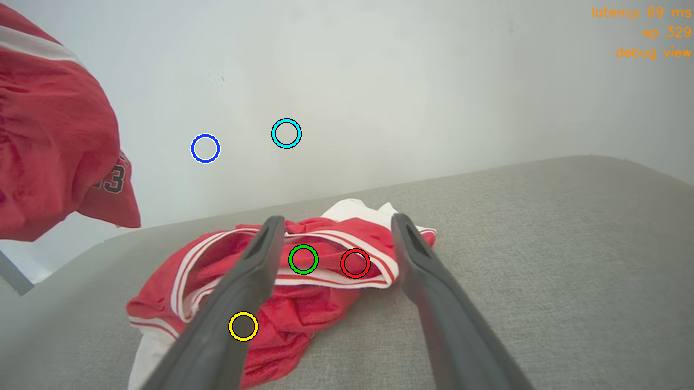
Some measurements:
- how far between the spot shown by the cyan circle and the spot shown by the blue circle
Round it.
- 8 in
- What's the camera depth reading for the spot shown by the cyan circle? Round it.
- 24 in
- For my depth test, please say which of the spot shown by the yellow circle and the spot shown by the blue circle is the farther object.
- The spot shown by the blue circle
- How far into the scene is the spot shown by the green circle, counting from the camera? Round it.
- 8 in
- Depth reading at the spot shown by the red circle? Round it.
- 8 in
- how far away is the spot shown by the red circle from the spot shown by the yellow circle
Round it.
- 6 in
